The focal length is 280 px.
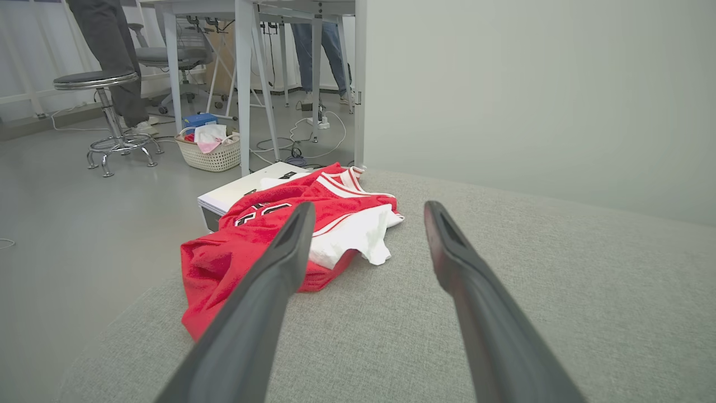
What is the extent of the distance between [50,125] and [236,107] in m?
1.457

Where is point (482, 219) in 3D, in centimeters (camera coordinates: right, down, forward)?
(17.2, 3.6, 36.9)

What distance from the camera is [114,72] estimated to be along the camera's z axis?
127.4cm

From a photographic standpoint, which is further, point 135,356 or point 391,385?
point 135,356

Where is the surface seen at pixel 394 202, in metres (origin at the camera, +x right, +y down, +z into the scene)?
(0.053, 0.013, 0.374)

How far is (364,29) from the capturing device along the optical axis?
0.650 meters

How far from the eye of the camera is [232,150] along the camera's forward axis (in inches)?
52.49

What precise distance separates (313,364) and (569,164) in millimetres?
691

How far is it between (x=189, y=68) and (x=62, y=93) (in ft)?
3.288

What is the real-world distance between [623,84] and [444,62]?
35.4cm

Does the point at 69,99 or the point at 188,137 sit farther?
the point at 69,99

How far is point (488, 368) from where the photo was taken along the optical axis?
0.055 m

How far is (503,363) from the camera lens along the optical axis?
5.3cm

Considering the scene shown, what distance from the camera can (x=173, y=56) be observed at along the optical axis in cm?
141.9

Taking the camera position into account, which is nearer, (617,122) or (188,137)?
(617,122)

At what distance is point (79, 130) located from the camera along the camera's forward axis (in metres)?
2.067

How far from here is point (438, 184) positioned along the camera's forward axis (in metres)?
0.470

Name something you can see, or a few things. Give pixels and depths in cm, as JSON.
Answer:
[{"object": "garment", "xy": [224, 263], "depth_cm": 24.6}, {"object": "round stool", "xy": [95, 80], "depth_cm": 116.0}, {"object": "woven basket", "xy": [212, 154], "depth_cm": 127.0}]
